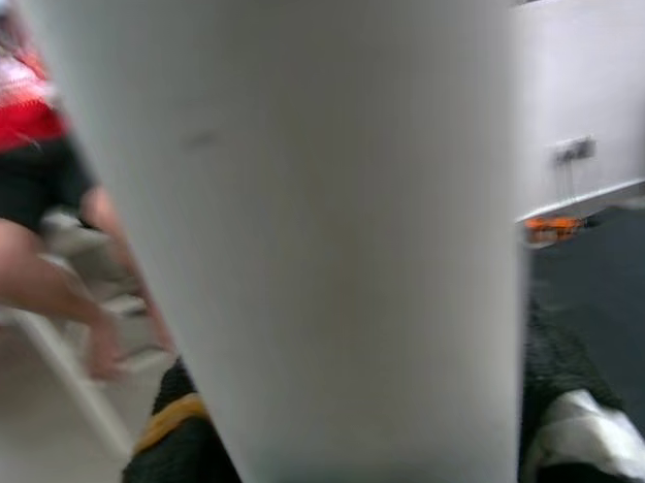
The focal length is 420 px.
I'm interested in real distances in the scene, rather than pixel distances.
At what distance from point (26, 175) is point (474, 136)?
1079 mm

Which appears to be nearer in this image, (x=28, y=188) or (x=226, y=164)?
(x=226, y=164)

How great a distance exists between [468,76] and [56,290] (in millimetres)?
1048

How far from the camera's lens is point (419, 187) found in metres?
0.05

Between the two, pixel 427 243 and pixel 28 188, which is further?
pixel 28 188

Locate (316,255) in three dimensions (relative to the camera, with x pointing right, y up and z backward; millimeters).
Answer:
(-1, -2, -50)

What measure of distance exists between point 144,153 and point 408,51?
0.03m

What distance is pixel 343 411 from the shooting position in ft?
0.20

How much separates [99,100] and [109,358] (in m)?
1.03

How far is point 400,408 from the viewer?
6.0cm

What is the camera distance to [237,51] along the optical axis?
0.04 meters

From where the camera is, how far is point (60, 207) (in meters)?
0.92

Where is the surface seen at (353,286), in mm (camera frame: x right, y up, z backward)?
(4, -5, -51)

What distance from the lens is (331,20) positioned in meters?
0.04

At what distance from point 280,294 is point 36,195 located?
3.443 feet

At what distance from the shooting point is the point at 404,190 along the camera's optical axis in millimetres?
48

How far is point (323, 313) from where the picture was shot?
0.05 metres

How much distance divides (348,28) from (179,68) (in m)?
0.02

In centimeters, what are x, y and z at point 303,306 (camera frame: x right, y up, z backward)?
(-0.2, -0.8, -5.2)

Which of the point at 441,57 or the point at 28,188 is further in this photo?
the point at 28,188

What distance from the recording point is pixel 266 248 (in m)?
0.05
